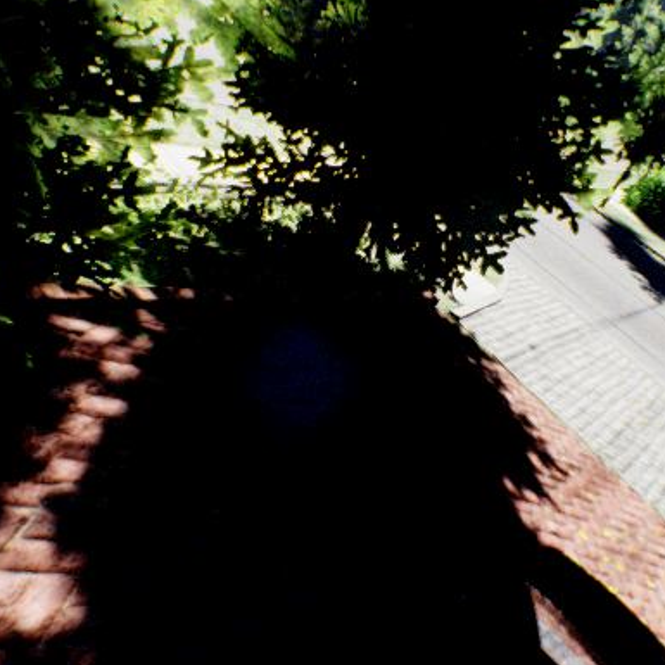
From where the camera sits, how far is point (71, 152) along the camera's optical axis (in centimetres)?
356

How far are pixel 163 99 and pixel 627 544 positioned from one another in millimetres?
6112

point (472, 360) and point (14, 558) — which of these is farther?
point (472, 360)

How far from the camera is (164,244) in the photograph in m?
3.72

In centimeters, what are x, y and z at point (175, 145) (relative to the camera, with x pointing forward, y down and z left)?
(881, -296, 240)

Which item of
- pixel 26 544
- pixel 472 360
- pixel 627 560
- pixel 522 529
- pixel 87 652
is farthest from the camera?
pixel 472 360

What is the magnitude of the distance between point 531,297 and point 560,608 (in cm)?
798

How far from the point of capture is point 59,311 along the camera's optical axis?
14.2 feet

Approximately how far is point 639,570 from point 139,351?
5.17m

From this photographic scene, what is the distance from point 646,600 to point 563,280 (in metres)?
7.65

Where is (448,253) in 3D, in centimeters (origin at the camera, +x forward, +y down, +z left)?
(605, -91, -133)

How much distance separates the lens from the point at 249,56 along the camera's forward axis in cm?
583

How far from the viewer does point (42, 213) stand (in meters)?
3.40

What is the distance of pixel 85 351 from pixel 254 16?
3982 mm

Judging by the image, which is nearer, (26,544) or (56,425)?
(26,544)

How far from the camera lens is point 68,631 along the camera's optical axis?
109 inches

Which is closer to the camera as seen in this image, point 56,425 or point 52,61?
point 52,61

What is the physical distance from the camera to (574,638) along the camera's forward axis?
2.32 meters

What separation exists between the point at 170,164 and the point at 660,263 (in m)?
15.1

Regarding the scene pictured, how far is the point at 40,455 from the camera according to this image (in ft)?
11.1

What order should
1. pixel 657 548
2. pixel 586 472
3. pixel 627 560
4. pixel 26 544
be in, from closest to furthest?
1. pixel 26 544
2. pixel 627 560
3. pixel 657 548
4. pixel 586 472

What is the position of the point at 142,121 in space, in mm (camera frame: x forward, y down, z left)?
(3500, -1323, 1152)

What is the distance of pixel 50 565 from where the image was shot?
295 centimetres
